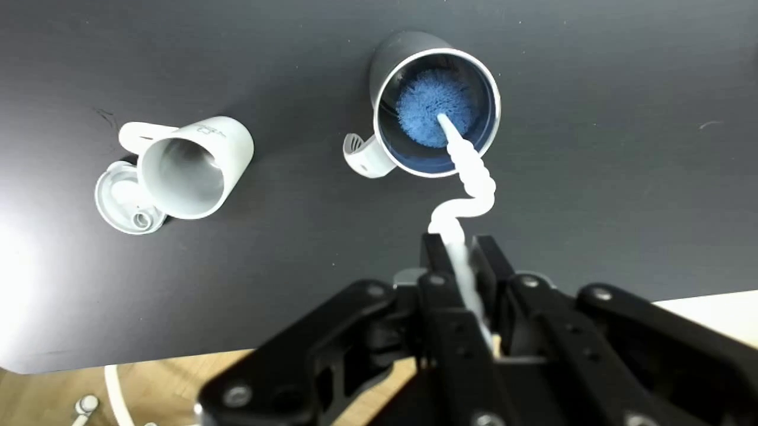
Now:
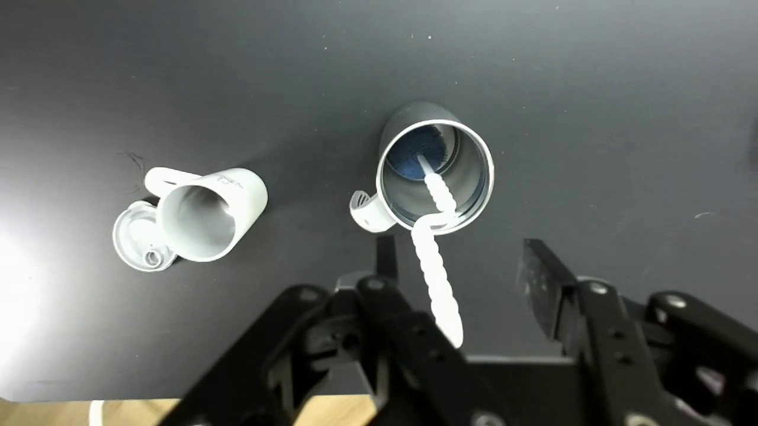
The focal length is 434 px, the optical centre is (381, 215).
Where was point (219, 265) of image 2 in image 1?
[211, 221]
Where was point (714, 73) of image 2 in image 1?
out of view
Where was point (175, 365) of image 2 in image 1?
[182, 324]
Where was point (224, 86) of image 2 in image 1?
[190, 26]
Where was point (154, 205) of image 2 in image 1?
[133, 164]
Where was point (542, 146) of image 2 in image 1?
[541, 65]
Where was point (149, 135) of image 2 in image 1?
[117, 88]
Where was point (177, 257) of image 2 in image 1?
[167, 216]
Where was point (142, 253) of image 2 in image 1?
[130, 216]
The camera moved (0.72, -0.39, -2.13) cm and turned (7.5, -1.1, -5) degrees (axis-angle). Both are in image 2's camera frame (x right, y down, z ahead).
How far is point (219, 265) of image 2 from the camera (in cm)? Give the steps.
Same point in image 1: (211, 221)
Lens distortion: small
With the camera's turn undone = (211, 221) rotated by (-7.5, 1.1, 5) degrees = (217, 263)
Parallax in x = 217 − 219 = -2 px, too small to triangulate
Depth by eye ≈ 59.1 cm
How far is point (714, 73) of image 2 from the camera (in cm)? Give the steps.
Same point in image 1: out of view, so can't triangulate
Depth by eye ≈ 49.9 cm
